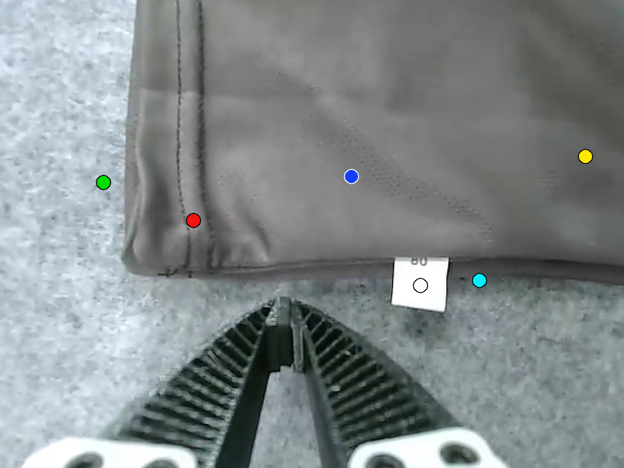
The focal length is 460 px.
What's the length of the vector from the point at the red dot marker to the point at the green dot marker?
roughly 34 millimetres

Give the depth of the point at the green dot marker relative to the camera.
roughly 142 millimetres

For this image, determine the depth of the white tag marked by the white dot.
roughly 126 millimetres

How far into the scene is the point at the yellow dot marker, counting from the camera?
roughly 139 millimetres

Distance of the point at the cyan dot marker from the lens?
roughly 140 millimetres

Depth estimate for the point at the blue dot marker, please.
roughly 136 millimetres

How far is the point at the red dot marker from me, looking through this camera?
roughly 131 millimetres

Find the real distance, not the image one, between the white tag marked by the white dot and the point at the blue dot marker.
roughly 37 millimetres

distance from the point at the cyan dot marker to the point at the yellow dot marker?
roughly 48 millimetres

